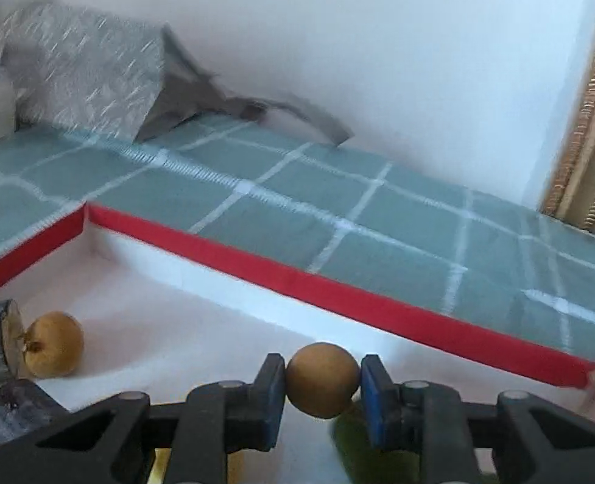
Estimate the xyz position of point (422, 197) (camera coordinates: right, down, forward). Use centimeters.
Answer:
(12.0, -4.3, 42.4)

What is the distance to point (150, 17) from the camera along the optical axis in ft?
2.27

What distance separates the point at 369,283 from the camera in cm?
29.4

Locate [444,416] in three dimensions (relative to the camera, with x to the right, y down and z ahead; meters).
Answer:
(0.028, 0.033, 0.080)

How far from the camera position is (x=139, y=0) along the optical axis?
0.69 metres

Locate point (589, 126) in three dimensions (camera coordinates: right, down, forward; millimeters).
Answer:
(339, -139, 442)

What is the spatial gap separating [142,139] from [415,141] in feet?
1.27

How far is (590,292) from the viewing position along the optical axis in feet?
1.09

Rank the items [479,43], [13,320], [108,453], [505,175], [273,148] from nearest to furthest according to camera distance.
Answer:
[108,453] → [13,320] → [273,148] → [479,43] → [505,175]

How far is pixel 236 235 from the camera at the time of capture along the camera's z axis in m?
0.32

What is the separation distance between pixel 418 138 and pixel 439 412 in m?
0.60

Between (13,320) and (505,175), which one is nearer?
(13,320)

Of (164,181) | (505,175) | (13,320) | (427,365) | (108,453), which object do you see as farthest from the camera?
(505,175)

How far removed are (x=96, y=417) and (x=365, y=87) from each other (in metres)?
0.62

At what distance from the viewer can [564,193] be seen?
48.6 cm

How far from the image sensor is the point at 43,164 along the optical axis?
363mm

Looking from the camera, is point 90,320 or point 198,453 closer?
point 198,453

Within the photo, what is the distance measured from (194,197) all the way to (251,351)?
0.556ft

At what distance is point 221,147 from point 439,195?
222mm

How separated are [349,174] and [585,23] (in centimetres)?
40.3

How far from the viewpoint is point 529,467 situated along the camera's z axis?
60mm

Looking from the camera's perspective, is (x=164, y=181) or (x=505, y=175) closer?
(x=164, y=181)

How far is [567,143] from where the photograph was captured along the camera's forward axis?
1.517ft
